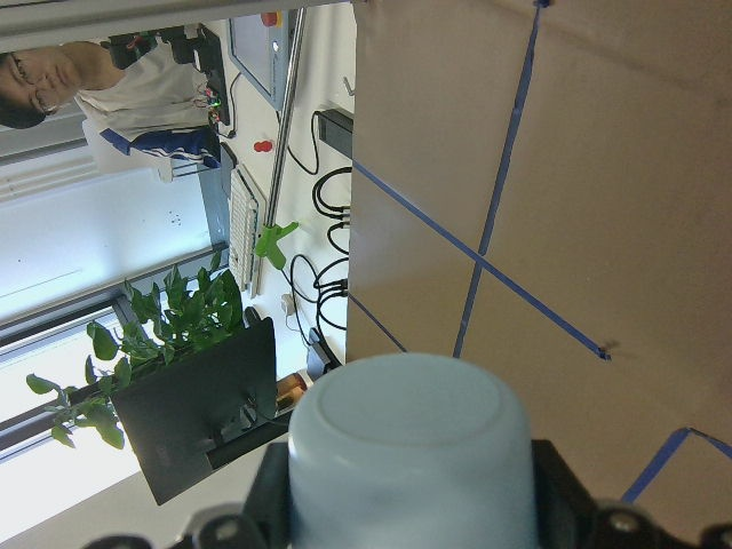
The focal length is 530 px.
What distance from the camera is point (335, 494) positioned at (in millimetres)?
116

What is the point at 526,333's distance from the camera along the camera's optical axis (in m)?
0.552

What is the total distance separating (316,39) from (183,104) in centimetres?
79.9

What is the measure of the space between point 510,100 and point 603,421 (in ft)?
1.028

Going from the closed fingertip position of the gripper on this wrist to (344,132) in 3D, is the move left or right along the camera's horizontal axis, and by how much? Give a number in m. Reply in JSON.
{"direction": "left", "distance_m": 0.046}

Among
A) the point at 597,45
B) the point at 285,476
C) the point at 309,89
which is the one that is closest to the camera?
the point at 285,476

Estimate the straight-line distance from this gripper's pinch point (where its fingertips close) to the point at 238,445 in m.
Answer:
1.072

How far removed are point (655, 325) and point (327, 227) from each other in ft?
2.191

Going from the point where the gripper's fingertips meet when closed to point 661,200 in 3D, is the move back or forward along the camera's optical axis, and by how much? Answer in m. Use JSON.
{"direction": "forward", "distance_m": 0.222}

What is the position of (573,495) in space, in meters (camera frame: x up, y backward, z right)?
(-0.050, -0.120, 0.046)

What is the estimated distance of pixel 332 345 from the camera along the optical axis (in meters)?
1.138

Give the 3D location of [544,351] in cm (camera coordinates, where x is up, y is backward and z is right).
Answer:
(-7.8, -54.0, 17.9)

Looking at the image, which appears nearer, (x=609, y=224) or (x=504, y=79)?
(x=609, y=224)

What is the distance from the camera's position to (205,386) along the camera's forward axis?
3.377ft

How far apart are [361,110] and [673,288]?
39.8 centimetres

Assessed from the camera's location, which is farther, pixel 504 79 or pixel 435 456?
pixel 504 79

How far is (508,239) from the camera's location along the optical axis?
0.524 meters

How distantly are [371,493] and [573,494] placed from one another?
4.7 cm

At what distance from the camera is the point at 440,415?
12.6 cm

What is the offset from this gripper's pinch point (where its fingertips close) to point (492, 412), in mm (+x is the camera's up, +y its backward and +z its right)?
(25, 34, 18)

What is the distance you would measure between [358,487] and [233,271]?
1483mm

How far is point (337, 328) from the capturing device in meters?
1.059

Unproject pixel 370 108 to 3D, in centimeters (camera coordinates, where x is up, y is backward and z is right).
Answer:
(19.6, -62.7, 0.2)

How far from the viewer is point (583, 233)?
0.448 m

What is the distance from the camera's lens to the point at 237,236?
1383 millimetres

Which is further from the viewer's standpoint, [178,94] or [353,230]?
[178,94]

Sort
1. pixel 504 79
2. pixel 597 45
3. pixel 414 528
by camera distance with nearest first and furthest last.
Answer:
1. pixel 414 528
2. pixel 597 45
3. pixel 504 79
